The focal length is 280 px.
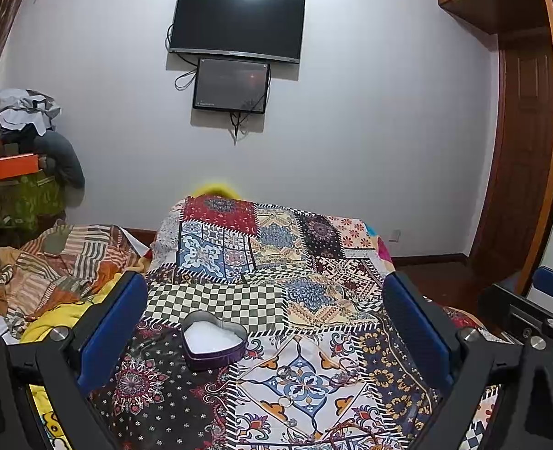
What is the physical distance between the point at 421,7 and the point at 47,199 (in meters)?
2.749

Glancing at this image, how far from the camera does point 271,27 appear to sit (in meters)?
1.268

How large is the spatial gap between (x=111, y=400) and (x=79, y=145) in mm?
1625

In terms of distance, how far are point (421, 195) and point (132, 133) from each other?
1975 millimetres

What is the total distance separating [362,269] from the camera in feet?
2.819

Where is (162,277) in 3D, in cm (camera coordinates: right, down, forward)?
(-26.6, 12.9, 62.4)

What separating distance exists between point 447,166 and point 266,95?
4.727 feet

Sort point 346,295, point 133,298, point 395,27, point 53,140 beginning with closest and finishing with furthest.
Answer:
point 133,298 < point 346,295 < point 53,140 < point 395,27

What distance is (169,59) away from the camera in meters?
1.302

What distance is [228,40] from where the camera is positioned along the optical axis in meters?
1.260

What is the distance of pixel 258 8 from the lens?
47.82 inches

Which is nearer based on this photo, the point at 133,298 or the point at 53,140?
the point at 133,298

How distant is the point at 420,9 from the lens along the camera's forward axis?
136.8 centimetres

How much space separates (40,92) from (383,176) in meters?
2.354

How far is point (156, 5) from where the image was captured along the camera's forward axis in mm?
1154

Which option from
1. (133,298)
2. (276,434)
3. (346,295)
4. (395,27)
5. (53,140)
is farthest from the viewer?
(395,27)

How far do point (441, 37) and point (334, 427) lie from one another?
2288 mm

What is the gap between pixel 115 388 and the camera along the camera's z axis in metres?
0.294

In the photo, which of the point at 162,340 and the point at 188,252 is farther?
the point at 188,252

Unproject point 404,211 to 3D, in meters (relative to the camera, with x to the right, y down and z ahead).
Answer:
(0.922, -0.081, 1.890)

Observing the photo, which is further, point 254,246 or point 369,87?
point 369,87

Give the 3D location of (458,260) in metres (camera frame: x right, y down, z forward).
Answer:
(1.618, 0.358, 2.131)

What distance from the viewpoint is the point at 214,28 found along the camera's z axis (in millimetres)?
1223
